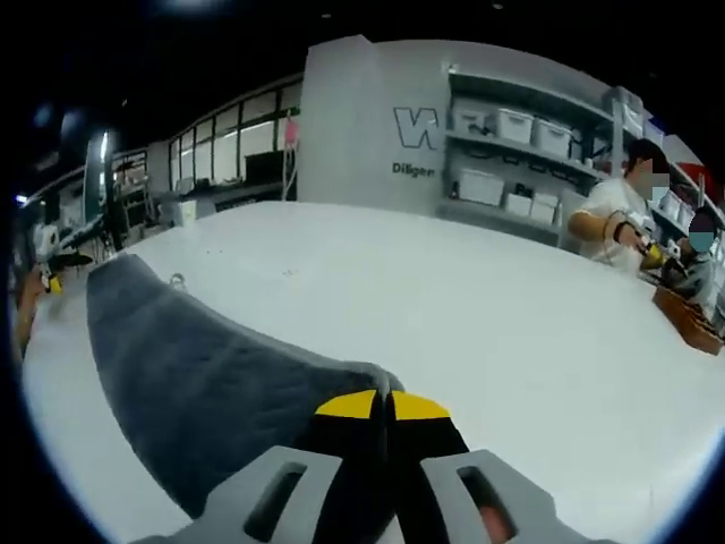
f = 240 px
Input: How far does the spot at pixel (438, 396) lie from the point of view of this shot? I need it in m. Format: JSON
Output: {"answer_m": 0.174}
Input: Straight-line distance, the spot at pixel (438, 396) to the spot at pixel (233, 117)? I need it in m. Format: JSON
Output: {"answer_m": 5.394}
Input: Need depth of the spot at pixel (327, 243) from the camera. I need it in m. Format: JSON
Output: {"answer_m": 0.493}
